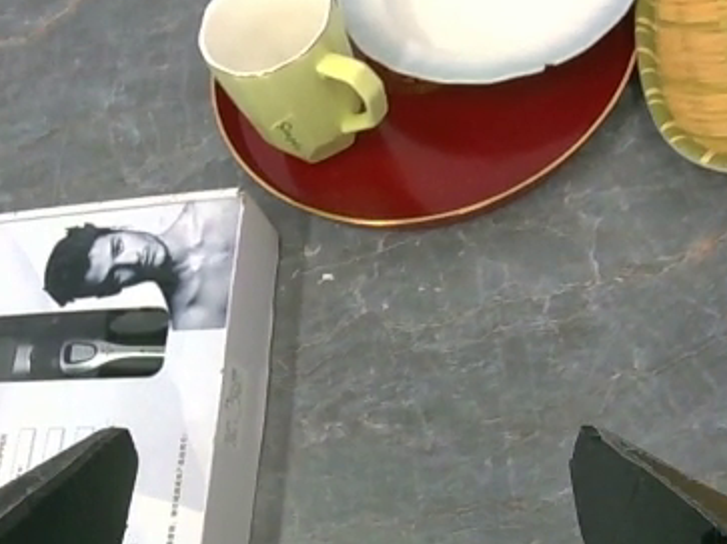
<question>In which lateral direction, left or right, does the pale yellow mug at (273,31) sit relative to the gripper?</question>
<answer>Left, I think.</answer>
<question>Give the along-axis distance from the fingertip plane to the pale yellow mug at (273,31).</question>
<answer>35.2 cm or so.</answer>
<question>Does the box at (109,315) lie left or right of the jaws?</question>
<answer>My answer: left.</answer>
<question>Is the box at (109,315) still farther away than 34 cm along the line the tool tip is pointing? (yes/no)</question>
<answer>No.</answer>
